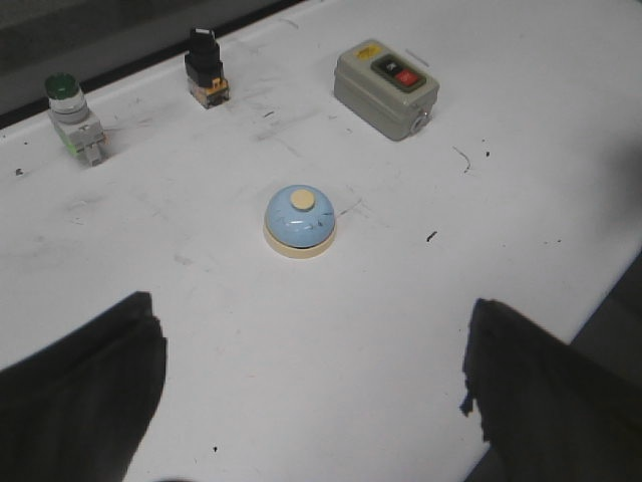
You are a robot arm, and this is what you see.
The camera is 13.9 in above the tabletop.
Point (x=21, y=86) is 1.3 in above the tabletop.
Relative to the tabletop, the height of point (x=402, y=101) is 2.0 in.
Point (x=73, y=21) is 3.3 in above the tabletop.
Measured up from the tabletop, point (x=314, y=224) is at 1.2 in.
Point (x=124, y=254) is 0.0 in above the tabletop.
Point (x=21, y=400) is 11.1 in above the tabletop.
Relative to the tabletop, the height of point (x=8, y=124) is 0.0 in.
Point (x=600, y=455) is 11.1 in above the tabletop.
